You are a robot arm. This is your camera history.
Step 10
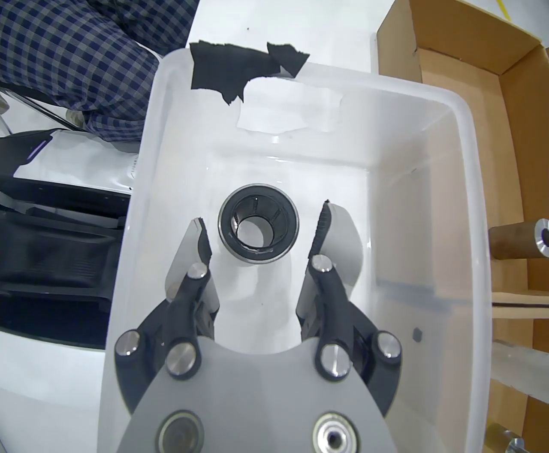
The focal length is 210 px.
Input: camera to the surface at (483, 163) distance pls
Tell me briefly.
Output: The camera is 23.0 cm from the surface at (483, 163).
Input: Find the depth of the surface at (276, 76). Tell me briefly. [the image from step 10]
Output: Roughly 12.0 cm from the viewpoint.
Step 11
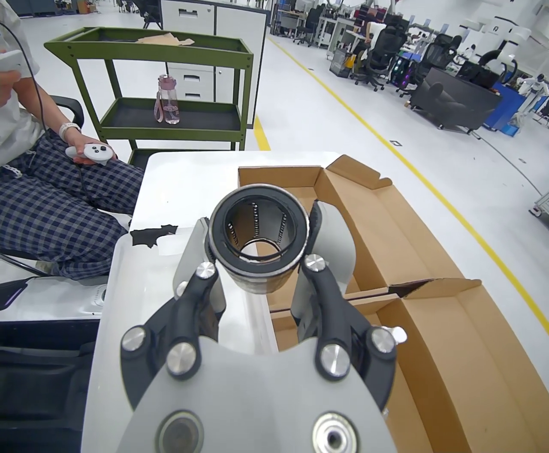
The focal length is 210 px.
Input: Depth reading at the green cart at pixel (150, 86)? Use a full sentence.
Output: The camera is 233.0 cm from the green cart at pixel (150, 86).
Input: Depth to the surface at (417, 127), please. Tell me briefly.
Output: 282.8 cm from the camera.
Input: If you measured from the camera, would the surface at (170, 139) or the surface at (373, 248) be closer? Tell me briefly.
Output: Pretty sure it's the surface at (373, 248).
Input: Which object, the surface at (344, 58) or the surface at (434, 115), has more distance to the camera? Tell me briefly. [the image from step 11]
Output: The surface at (344, 58) is further.
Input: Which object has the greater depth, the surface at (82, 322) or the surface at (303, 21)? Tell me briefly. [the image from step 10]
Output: The surface at (82, 322), I'd say.
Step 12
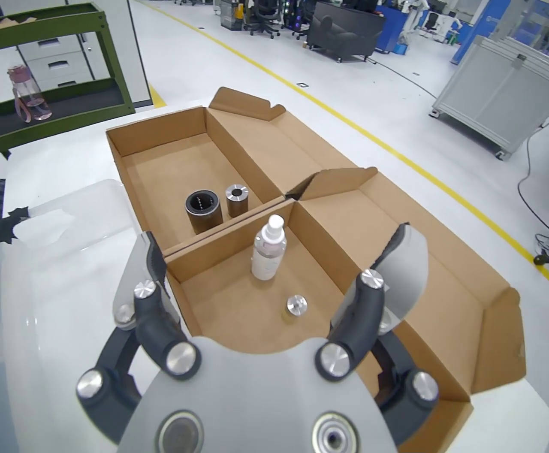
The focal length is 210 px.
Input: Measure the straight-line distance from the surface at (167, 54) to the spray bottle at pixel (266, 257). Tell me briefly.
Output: approx 332.7 cm
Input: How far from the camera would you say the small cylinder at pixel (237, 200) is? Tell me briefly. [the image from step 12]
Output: Approximately 34.3 cm.
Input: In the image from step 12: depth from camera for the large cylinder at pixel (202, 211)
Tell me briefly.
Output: Close to 29.7 cm.
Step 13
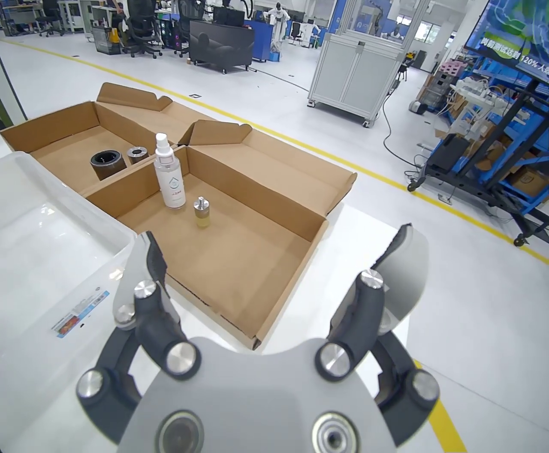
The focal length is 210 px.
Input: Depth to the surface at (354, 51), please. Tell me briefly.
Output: It's roughly 243.0 cm from the lens.
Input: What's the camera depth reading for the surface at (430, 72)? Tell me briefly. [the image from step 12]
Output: Close to 381.0 cm.
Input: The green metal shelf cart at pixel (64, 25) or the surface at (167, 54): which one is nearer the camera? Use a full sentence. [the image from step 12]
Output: That would be the green metal shelf cart at pixel (64, 25).
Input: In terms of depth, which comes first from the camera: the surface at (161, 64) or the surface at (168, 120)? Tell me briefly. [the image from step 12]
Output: The surface at (168, 120).
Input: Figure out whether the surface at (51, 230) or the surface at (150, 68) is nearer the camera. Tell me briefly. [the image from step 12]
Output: The surface at (51, 230), by the look of it.
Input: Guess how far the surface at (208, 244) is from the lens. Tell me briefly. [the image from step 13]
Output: Depth: 35.7 cm.
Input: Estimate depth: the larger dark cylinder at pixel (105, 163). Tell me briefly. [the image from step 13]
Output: It's about 35.0 cm away.
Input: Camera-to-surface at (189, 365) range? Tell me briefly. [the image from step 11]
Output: That's 5.4 cm.
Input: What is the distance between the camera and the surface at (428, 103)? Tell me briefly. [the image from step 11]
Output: I'd say 301.5 cm.
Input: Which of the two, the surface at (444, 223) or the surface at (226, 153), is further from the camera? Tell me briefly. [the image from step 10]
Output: The surface at (226, 153) is the more distant one.
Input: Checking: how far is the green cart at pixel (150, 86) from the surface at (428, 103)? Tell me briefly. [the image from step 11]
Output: Around 398.8 cm, point to point.
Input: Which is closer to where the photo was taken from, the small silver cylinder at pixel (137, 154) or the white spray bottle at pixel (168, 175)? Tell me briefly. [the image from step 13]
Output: Looks like the white spray bottle.
